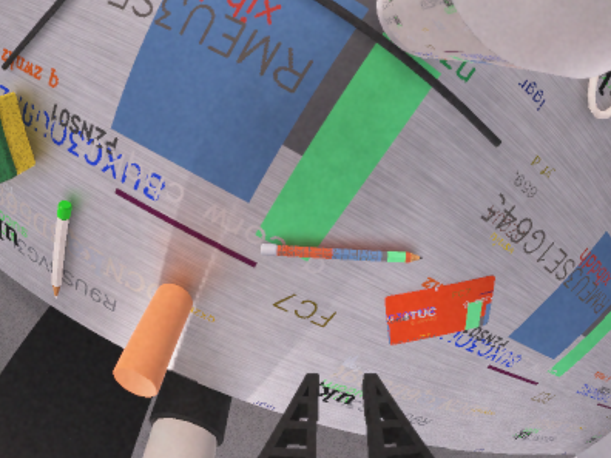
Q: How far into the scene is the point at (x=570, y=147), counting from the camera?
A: That's 16.9 cm.
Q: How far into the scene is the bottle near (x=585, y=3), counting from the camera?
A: That's 3.2 cm.
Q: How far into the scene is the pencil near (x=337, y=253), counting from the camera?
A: That's 20.7 cm.
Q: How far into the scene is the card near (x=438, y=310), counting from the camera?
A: That's 23.7 cm.
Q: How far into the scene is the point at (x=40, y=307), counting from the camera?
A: That's 129.3 cm.
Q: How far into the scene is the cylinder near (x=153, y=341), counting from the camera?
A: That's 18.5 cm.
